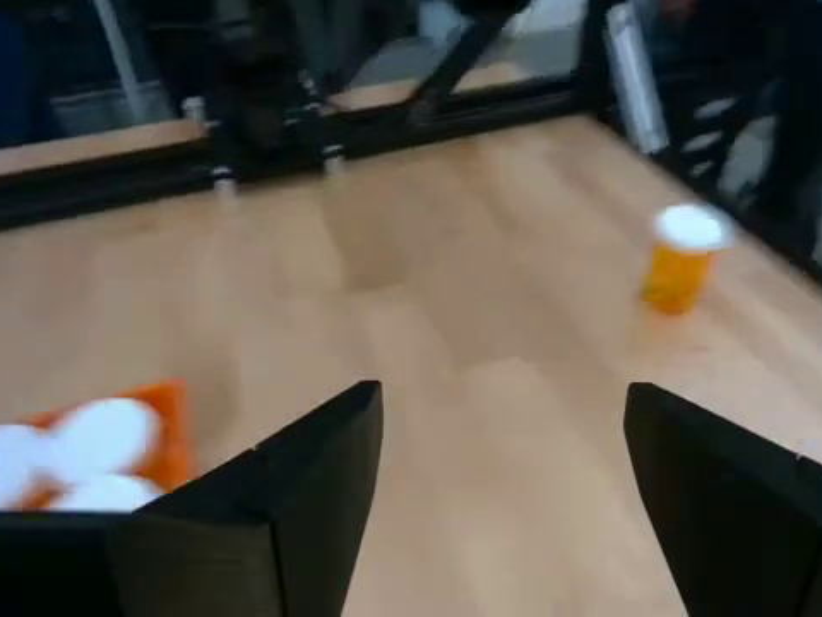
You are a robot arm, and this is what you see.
Query: Planning a pinch grasp on the round white cap at (690, 223): how wide is it?
[A] 4.9 cm
[B] 3.4 cm
[C] 10.2 cm
[D] 7.1 cm
Result: [A] 4.9 cm
Query: What distance is the round white cap at (690, 223) from the camera at?
[A] 37.1 cm
[B] 156.7 cm
[C] 322.0 cm
[D] 76.3 cm
Result: [A] 37.1 cm
